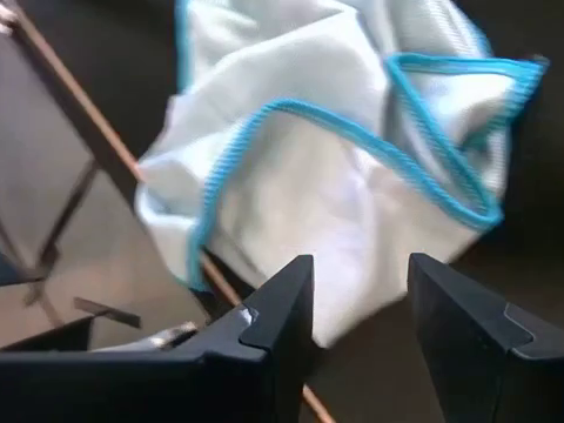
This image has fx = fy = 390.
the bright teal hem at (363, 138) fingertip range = 6.4 cm
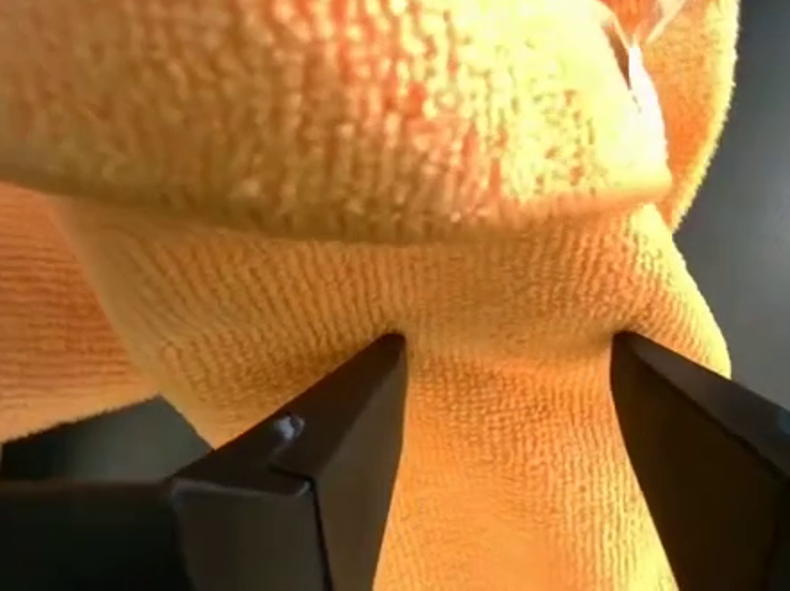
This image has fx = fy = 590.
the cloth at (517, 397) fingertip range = 0.7 cm
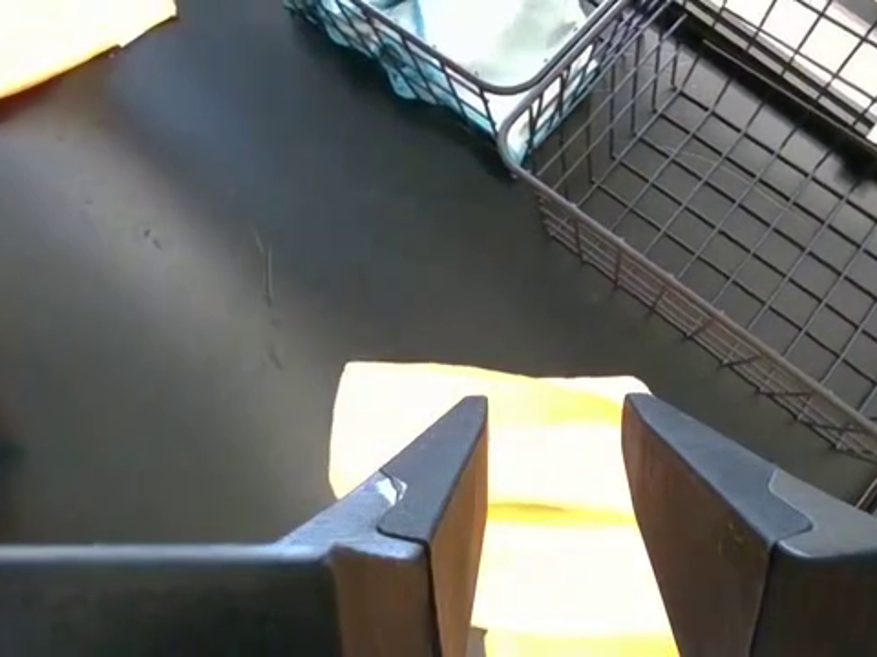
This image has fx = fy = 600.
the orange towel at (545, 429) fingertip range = 25.2 cm
